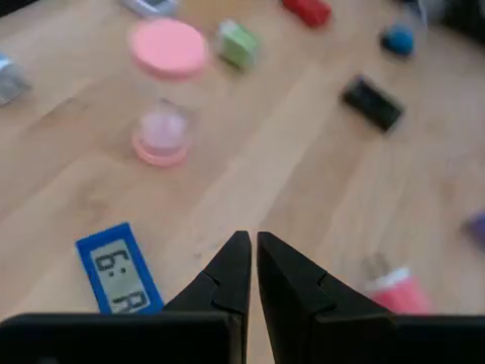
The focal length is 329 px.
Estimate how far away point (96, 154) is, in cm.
24.9
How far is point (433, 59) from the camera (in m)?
0.41
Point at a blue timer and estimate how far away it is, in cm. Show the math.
Location: (120, 268)
Edge pixels: (91, 285), (146, 264)
Size in the image = √((146 - 91)² + (285 - 264)²) = 59 px
Actual size ≈ 3.4 cm
Depth = focal length × actual size / size in the image = 329 × 3.4 / 59 = 19.0 cm
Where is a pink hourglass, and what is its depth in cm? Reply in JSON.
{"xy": [164, 91], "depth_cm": 29.4}
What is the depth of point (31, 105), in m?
0.26
